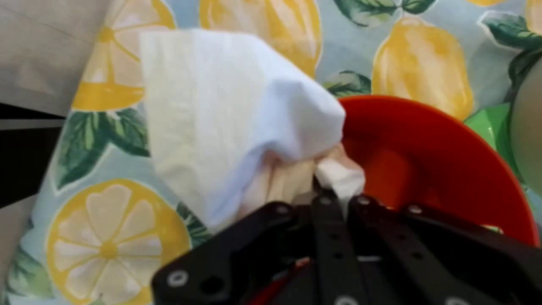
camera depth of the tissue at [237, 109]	13.7 centimeters
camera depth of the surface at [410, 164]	19.8 centimeters
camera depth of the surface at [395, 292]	8.3 centimeters
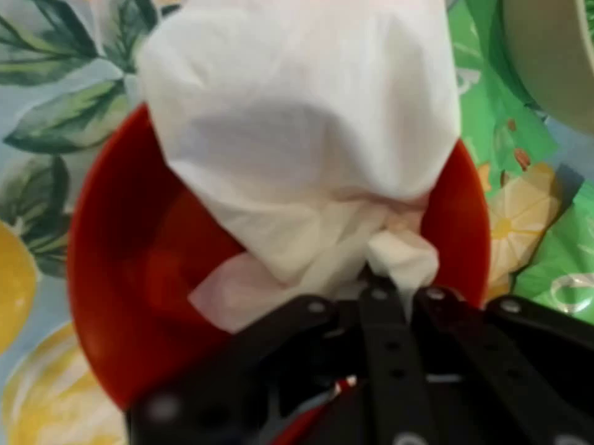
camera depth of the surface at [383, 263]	14.3 centimeters
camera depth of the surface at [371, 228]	15.3 centimeters
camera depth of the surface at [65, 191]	17.3 centimeters
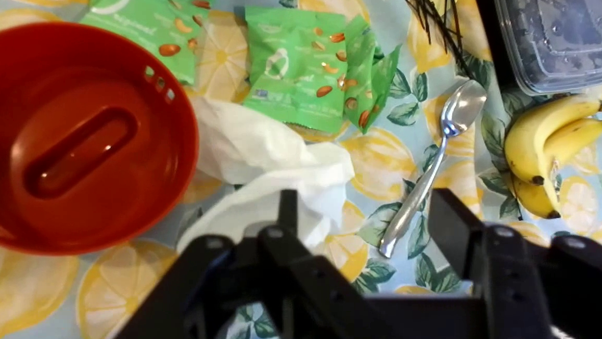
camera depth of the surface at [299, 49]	30.8 centimeters
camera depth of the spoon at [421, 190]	36.7 centimeters
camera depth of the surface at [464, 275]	13.8 centimeters
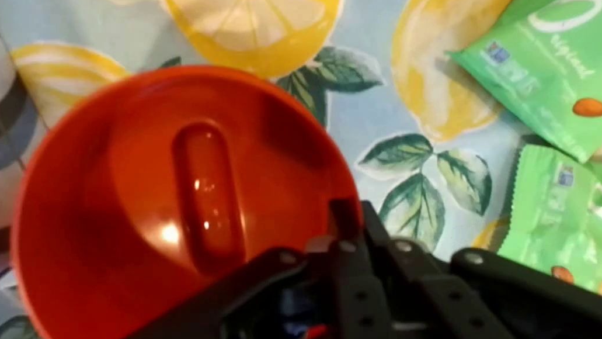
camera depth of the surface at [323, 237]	14.4 centimeters
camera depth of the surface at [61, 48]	20.6 centimeters
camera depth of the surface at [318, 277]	12.2 centimeters
